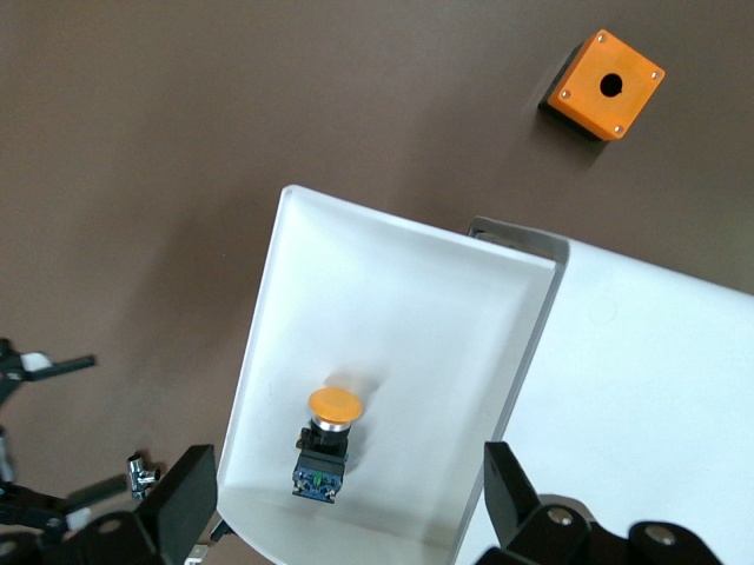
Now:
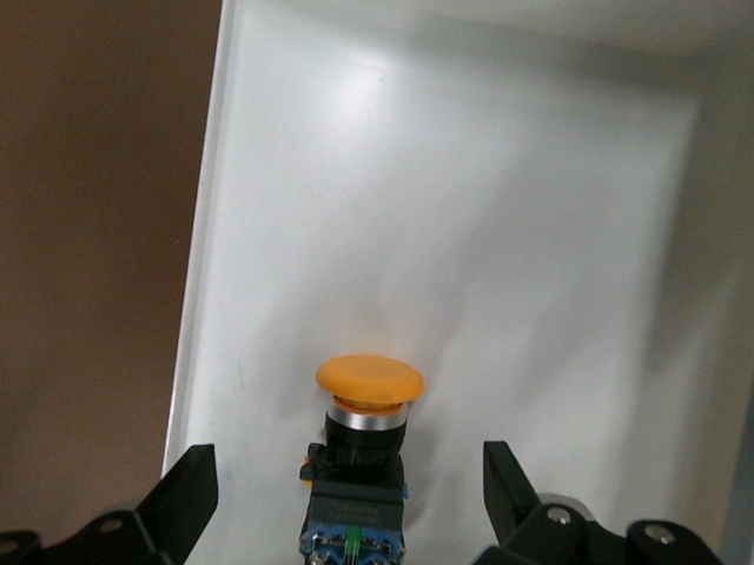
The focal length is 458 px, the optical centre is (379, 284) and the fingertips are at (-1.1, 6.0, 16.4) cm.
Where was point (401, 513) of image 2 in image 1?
[343, 468]
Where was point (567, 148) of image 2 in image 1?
[454, 297]
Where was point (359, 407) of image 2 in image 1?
[327, 420]
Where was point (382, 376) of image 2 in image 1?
[339, 406]
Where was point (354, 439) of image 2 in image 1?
[322, 433]
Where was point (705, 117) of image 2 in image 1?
[530, 289]
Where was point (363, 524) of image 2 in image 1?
[323, 471]
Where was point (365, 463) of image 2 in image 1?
[327, 444]
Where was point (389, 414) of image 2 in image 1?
[341, 425]
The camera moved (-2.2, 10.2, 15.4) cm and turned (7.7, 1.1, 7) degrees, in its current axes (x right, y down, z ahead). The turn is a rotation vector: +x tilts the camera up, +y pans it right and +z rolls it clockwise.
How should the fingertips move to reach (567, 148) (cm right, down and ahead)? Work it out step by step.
Same point in image 1: (454, 297)
Lens distortion: small
Corrected for the turn = (454, 297) rotated by (-7.7, -1.1, -7) degrees = (451, 350)
Shift in y = 350 - 148 = 202 px
Pixels from centre = 350 - 284 = 66 px
Depth = (focal length * move down - pixels from centre * move ahead) / shift = (458 * 10.2 - 66 * 15.4) / 202 = (4671.6 - 1016.4) / 202 = 3655.2 / 202 = 18.1 cm
Right of the camera = (x - centre x) * depth / focal length = (567 - 379) * 18.1 / 458 = 7.4 cm
Down from the camera = (y - centre y) * depth / focal length = (148 - 284) * 18.1 / 458 = -5.4 cm
Offset = (right, down, depth) - fingertips = (7.4, -5.4, 18.1) - (-1.1, 6.0, 16.4) = (8.5, -11.4, 1.7) cm
Between the fingers? no
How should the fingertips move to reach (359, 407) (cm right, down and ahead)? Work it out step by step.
Same point in image 1: (327, 420)
Lens distortion: small
Corrected for the turn = (327, 420) rotated by (-7.7, -1.1, -7) degrees = (337, 497)
Shift in y = 497 - 407 = 90 px
Pixels from centre = 497 - 284 = 213 px
Depth = (focal length * move down - pixels from centre * move ahead) / shift = (458 * 10.2 - 213 * 15.4) / 90 = (4671.6 - 3280.2) / 90 = 1391.4 / 90 = 15.5 cm
Right of the camera = (x - centre x) * depth / focal length = (359 - 379) * 15.5 / 458 = -0.7 cm
Down from the camera = (y - centre y) * depth / focal length = (407 - 284) * 15.5 / 458 = 4.2 cm
Offset = (right, down, depth) - fingertips = (-0.7, 4.2, 15.5) - (-1.1, 6.0, 16.4) = (0.4, -1.8, -0.9) cm
Between the fingers? no
